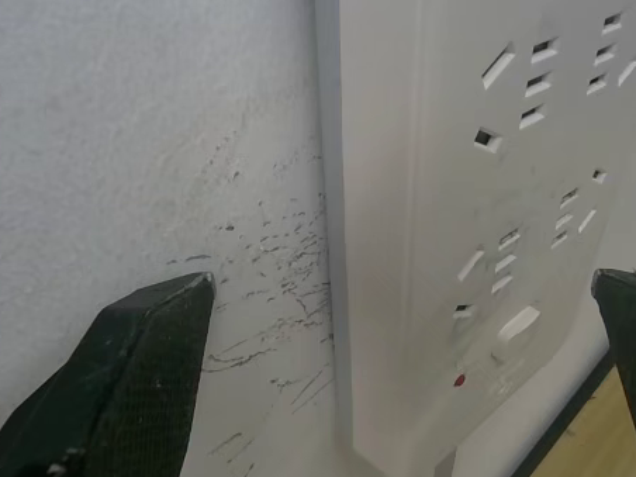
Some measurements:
**Find the distance between the point at 356,318 and the camera. No need to be exact.**
5 inches or so.

**What's the camera depth reading for the point at 414,192? No need to be exact.**
Maybe 4 inches.

**Depth ordering question: the point at 407,71 in front of the point at 552,185 relative to the camera?**
yes

**Checking: how far is the point at 162,436 from my camera right now? No need to be exact.**
I'd estimate 3 inches.

**Give me the direct distance from the point at 407,71 to the point at 552,185. No need to be exact.**
Looks like 2 inches.

**How far off is the point at 252,23 from whoever took this picture? No need to be exact.**
Close to 4 inches.

**The point at 308,169 is how far from the camera? No need to be exact.**
4 inches.

